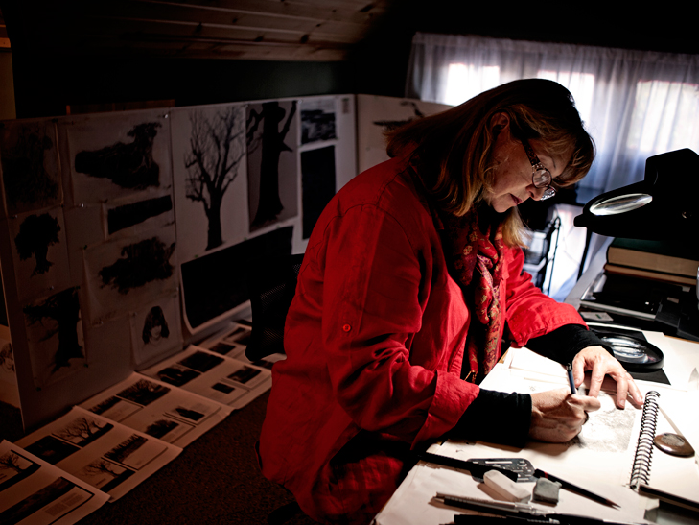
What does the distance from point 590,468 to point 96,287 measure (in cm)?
208

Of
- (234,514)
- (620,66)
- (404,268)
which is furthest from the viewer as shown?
(620,66)

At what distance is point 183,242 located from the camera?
9.37 ft

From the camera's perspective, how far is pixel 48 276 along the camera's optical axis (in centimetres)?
224

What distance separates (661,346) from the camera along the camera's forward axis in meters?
1.60

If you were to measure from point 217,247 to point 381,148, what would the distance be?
1.49 m

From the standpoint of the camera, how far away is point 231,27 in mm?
2833

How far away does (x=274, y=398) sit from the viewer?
1.24 metres

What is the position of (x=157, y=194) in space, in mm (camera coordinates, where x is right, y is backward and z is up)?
(-894, -2652, 317)

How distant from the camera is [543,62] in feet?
11.6

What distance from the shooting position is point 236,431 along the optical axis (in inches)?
97.8

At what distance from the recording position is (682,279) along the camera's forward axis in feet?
7.07

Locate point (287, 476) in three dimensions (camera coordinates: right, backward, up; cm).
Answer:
(-13, -118, -44)

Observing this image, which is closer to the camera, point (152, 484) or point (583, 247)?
point (152, 484)

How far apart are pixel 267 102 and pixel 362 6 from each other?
90 cm

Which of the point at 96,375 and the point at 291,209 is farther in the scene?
the point at 291,209

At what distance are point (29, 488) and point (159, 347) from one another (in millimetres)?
938

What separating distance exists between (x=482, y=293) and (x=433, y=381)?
33 centimetres

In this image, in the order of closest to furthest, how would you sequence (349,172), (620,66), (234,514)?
(234,514) < (620,66) < (349,172)

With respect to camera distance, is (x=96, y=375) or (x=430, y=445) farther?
(x=96, y=375)

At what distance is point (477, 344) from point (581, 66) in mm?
2681

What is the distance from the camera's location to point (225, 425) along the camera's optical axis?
252 centimetres

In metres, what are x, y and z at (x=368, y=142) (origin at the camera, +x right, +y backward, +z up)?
(0.14, -4.09, 0.85)
